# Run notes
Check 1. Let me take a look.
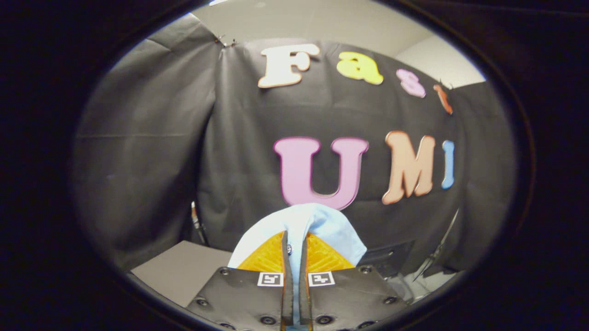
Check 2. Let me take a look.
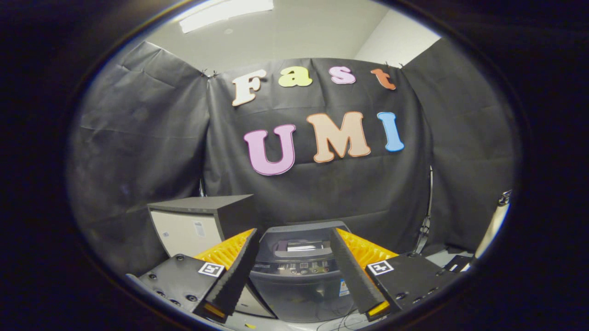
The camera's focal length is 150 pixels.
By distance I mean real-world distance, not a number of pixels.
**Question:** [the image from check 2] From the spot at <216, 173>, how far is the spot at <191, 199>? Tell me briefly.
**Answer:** Around 0.275 m, point to point.

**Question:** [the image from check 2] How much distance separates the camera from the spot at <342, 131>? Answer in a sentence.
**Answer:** That's 0.823 m.

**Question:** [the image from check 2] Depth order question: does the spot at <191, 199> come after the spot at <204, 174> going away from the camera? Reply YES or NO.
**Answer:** NO

